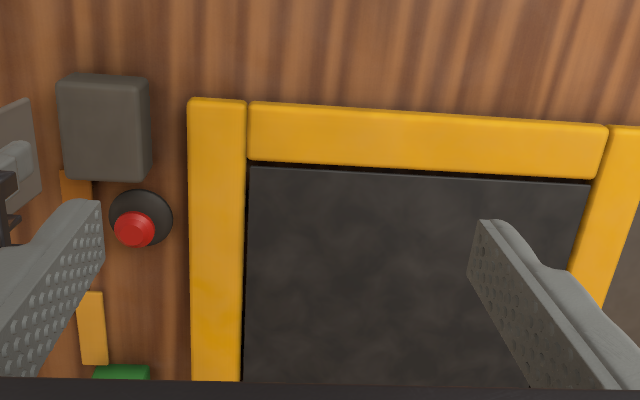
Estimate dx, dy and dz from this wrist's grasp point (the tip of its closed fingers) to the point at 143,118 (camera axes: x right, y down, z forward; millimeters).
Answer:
(-148, -84, 313)

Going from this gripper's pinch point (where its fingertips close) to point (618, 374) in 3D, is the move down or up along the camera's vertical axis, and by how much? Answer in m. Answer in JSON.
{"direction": "down", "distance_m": 0.021}

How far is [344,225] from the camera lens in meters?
0.542

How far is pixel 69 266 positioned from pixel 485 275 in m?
0.112

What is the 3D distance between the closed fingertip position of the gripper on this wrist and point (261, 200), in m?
0.366

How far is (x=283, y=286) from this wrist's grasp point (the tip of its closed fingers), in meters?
0.413

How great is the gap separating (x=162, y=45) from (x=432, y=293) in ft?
1.212

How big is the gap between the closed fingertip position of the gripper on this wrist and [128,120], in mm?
348

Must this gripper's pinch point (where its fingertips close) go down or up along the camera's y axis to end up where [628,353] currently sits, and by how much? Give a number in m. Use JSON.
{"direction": "down", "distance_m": 0.019}

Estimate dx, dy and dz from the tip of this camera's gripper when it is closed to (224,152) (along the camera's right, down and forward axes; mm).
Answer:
(-81, -56, 341)

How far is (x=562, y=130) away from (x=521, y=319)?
17.18 inches

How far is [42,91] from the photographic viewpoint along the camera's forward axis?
493 mm

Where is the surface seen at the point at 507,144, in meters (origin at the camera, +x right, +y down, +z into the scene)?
(0.180, -0.053, 0.518)

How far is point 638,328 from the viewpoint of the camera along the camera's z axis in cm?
157.5

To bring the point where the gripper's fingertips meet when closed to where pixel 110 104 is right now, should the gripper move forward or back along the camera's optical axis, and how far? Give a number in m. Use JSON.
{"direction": "forward", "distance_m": 0.294}

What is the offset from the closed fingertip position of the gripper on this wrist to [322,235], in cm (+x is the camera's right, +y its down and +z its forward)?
(1.1, 2.4, 38.2)

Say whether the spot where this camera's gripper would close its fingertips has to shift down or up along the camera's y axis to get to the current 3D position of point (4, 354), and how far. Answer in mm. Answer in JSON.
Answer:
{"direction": "down", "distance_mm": 17}

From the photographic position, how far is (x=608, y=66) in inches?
20.28

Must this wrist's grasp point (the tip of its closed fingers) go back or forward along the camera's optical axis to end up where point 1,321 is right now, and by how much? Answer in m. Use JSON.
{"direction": "back", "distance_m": 0.061}

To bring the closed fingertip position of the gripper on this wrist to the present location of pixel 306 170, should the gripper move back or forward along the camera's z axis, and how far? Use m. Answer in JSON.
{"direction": "forward", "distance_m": 0.353}
